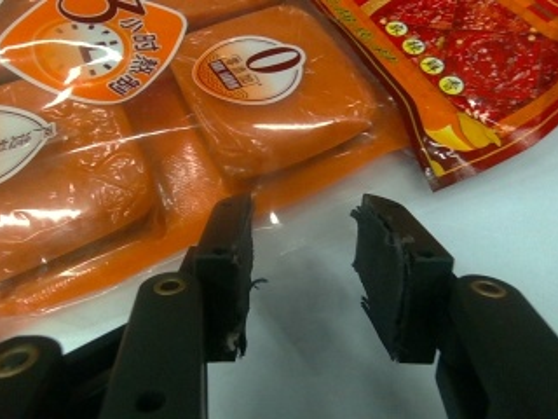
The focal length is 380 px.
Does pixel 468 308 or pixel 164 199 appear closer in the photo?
pixel 468 308

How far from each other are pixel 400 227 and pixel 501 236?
7.5cm

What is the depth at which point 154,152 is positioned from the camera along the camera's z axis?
116mm

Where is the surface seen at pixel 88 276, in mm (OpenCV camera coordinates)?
(-48, 17, 93)

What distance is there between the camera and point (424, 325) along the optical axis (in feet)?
0.251

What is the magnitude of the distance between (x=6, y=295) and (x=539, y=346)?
11.0 cm

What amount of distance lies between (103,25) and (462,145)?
5.10 inches

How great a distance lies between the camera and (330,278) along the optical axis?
12.4 cm

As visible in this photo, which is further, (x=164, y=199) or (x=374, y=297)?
(x=164, y=199)

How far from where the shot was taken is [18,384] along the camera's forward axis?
0.163 feet

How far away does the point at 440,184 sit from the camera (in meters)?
0.126

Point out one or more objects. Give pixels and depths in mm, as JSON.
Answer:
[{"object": "orange snack pack", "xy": [100, 149], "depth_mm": 113}, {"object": "red packet", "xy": [501, 79], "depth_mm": 140}]

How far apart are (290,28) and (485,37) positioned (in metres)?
0.077

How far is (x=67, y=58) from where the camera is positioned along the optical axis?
0.122m

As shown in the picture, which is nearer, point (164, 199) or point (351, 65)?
point (164, 199)

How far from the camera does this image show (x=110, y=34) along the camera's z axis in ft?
0.417

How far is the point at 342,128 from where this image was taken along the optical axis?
0.125 m

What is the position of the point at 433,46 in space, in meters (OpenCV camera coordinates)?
(0.061, -0.064, 0.151)
